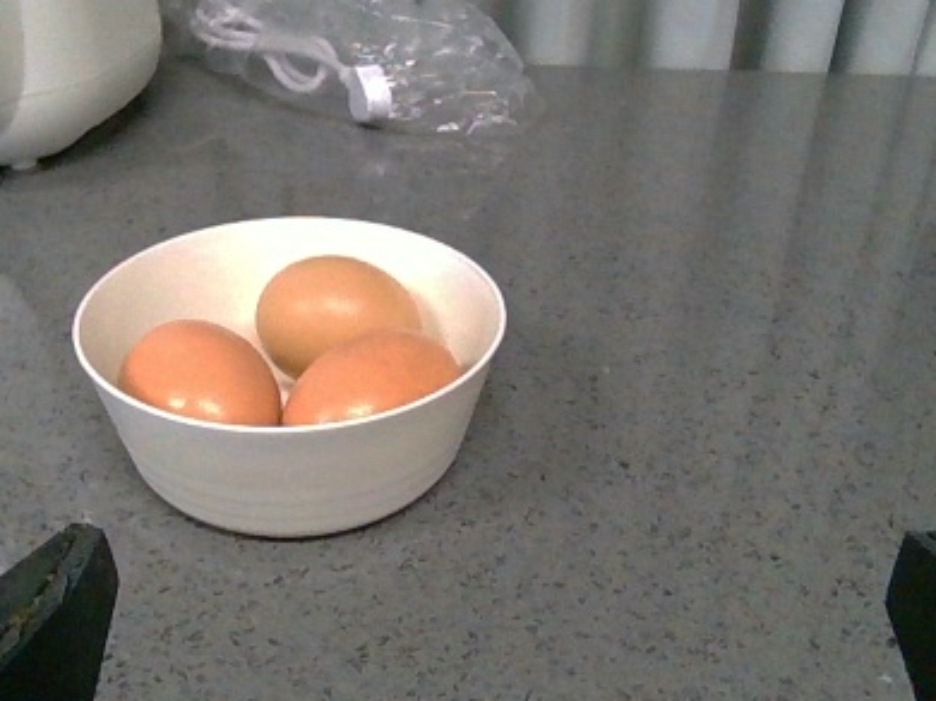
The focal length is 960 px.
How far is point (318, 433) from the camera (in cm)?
21.8
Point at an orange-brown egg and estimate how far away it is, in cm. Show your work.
Pixel: (200, 370)
Endpoints: (128, 355), (276, 385)
Size in pixels = sqrt((276 - 128)^2 + (385 - 355)^2) = 151 px
Real size ≈ 4.0 cm
Depth = focal length * real size / size in pixels = 960 * 4.0 / 151 = 25.4 cm
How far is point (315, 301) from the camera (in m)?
0.281
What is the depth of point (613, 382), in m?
0.321
